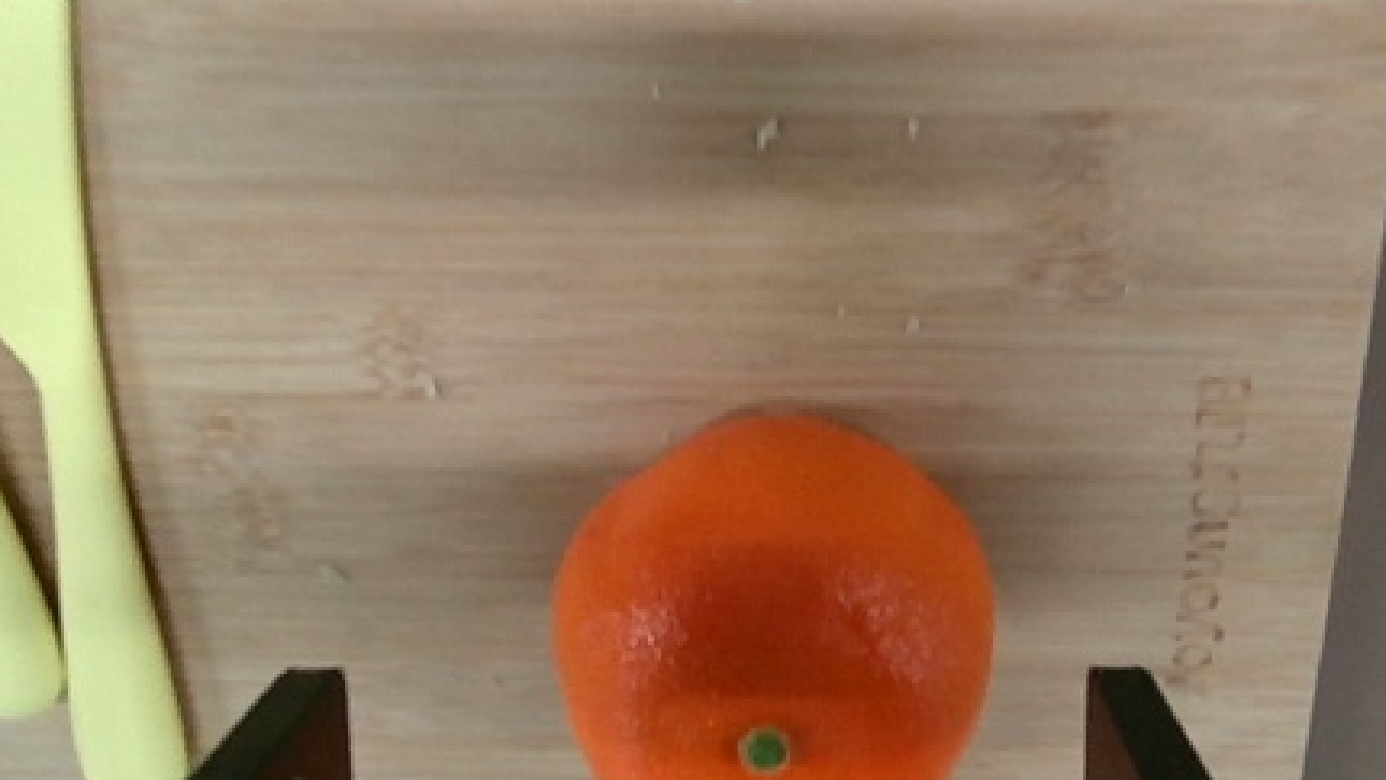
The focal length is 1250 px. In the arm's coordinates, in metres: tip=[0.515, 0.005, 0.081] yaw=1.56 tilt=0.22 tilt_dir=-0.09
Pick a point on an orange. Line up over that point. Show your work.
Orange: pixel (771, 639)
Spot straight below the gripper: (734, 577)
Error right in the picture ≈ 0.006 m
Error up in the picture ≈ -0.009 m
Picture right, in the arm's axes = (cos(yaw), sin(yaw)) = (cos(1.56), sin(1.56)) = (0.011, 1.000)
Picture up, in the arm's axes = (-sin(yaw), cos(yaw)) = (-1.000, 0.011)
Move = error right × picture right + error up × picture up = 0.006 × (0.011, 1.000) + (-0.009) × (-1.000, 0.011) = (0.009, 0.006) m
New position = tip + move = (0.515, 0.005) + (0.009, 0.006) = (0.524, 0.011) m
Length of the move = √(0.009² + 0.006²) = 0.011 m
Lined up before the move (within 0.02 m)? 0.011 < 0.02, so yes
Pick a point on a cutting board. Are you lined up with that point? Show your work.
Cutting board: pixel (723, 214)
Spot straight below the gripper: (734, 577)
Error right in the picture ≈ -0.003 m
Error up in the picture ≈ 0.042 m
Picture right, in the arm's axes = (cos(yaw), sin(yaw)) = (cos(1.56), sin(1.56)) = (0.011, 1.000)
Picture up, in the arm's axes = (-sin(yaw), cos(yaw)) = (-1.000, 0.011)
Move = error right × picture right + error up × picture up = -0.003 × (0.011, 1.000) + 0.042 × (-1.000, 0.011) = (-0.042, -0.003) m
New position = tip + move = (0.515, 0.005) + (-0.042, -0.003) = (0.473, 0.002) m
Length of the move = √((-0.042)² + (-0.003)²) = 0.042 m
Lined up (within 0.02 m)? 0.042 ≥ 0.02, so no
